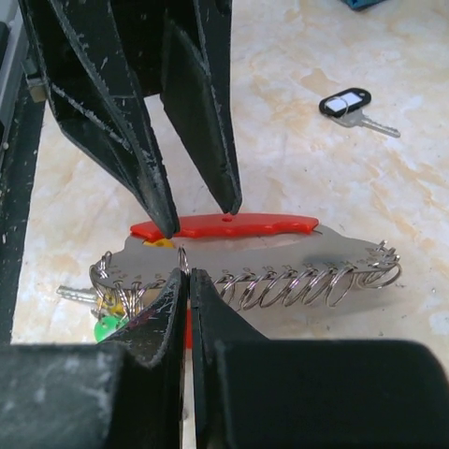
1. Should an alarm that triggers when the silver key @ [354, 119] is left of the gripper in the camera view stay silent?
A. no
B. yes
B.
2. Suppose this picture is shown in an ordinary, unmirrored preview. Does the red grip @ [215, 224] appear on the left or right side of the black-tagged key @ [346, 102]?
A. right
B. left
B.
3. After the red grip and the silver key @ [354, 119] trade places, the red grip ends up on which side of where it started in the image, left or right?
A. left
B. right
B.
4. If a scanner read this picture from top to bottom, which of the silver key @ [354, 119] or the red grip would get scanned last?
A. the red grip
B. the silver key
A.
